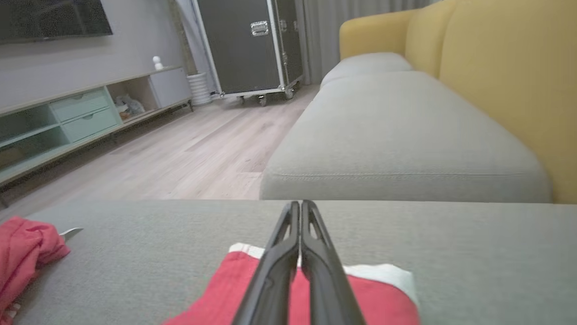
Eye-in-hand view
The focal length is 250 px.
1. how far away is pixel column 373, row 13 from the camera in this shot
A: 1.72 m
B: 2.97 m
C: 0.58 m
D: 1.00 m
B
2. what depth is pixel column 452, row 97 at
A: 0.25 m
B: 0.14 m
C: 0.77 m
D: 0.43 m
C
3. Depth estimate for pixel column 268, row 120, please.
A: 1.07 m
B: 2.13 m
B
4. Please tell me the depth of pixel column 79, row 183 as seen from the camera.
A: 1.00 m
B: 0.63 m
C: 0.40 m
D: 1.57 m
D
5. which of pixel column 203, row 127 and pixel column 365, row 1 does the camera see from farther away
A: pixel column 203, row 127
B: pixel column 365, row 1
B
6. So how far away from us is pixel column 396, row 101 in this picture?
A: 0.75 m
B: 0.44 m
A
